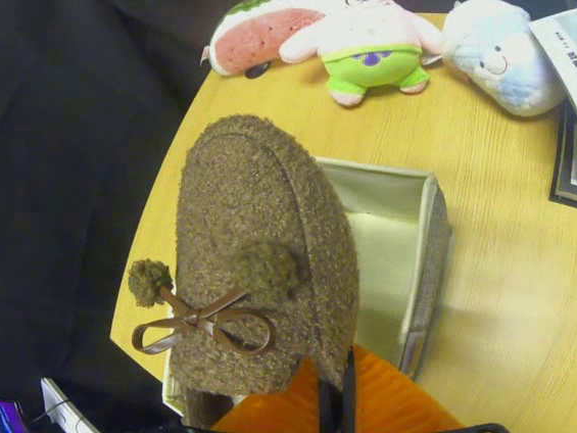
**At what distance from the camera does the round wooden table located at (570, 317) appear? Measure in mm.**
roughly 240mm

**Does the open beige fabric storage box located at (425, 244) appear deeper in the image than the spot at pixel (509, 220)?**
no

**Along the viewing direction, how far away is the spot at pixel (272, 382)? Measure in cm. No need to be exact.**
roughly 11cm

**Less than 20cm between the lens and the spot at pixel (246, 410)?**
yes

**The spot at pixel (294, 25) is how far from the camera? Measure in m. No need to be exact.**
roughly 0.44m

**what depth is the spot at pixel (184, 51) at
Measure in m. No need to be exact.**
roughly 0.87m

